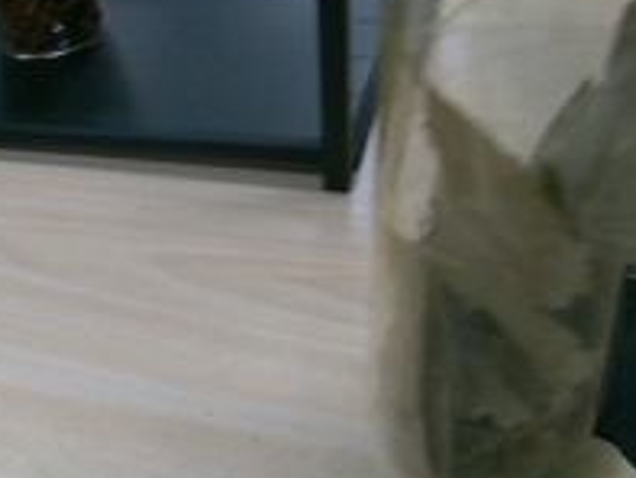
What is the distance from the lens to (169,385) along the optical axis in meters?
0.200

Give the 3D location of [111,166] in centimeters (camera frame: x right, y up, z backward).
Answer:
(-9.0, 3.2, -29.5)

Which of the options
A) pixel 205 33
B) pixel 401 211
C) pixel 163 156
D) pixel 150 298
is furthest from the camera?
pixel 205 33

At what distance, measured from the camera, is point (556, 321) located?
0.130 m

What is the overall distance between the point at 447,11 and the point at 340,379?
4.71 inches

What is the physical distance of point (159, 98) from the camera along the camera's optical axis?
1.066ft

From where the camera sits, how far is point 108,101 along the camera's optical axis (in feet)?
1.066

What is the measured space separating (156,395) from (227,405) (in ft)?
0.069

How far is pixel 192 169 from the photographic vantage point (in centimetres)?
29.0

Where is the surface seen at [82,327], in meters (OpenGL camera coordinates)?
(-0.076, -0.029, -0.218)

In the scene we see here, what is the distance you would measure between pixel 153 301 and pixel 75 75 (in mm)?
177

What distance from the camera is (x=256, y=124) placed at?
0.302 meters

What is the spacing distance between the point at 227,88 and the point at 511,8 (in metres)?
0.238

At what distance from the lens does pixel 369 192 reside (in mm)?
274

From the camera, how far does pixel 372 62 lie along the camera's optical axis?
0.342 m

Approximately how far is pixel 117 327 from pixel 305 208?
0.284 ft

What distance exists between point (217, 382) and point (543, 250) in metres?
0.110

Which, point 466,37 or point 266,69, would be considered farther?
point 266,69

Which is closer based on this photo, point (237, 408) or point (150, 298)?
point (237, 408)

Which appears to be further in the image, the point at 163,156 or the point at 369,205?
the point at 163,156

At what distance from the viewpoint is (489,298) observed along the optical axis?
0.132 m

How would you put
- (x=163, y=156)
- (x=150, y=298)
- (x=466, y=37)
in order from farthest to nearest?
(x=163, y=156), (x=150, y=298), (x=466, y=37)

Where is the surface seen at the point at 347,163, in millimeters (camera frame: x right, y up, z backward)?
(10, 28, -267)
